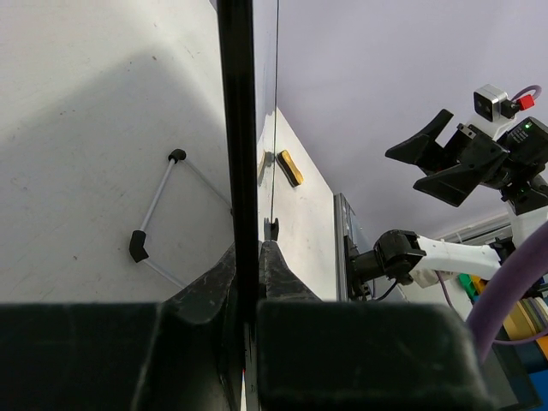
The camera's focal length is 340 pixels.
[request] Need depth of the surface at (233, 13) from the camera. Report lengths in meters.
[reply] 0.070 meters
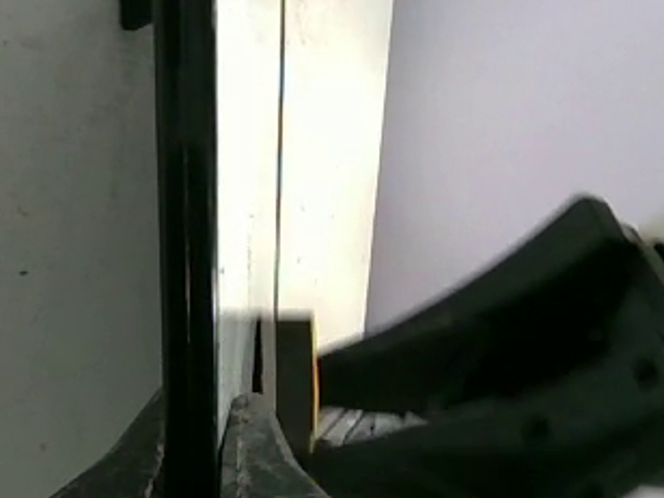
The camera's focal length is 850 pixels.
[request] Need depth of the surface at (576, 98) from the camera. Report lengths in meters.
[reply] 0.797 meters
